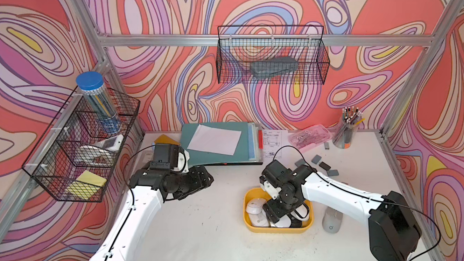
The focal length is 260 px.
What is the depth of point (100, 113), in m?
0.772
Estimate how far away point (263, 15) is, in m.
0.878
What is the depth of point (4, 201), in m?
0.570
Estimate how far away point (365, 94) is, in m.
1.122
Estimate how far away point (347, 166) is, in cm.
110.7
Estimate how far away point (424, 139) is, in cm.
98.6
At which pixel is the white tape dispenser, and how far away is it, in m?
(101, 152), 0.718 m
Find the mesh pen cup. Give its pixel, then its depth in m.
(343, 138), 1.145 m
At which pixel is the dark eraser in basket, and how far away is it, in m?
(261, 69), 0.904 m
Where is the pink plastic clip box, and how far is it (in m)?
(306, 138), 1.195 m
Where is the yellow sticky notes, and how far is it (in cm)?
(88, 184), 64.1 cm
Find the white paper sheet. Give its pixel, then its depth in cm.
(209, 139), 116.6 cm
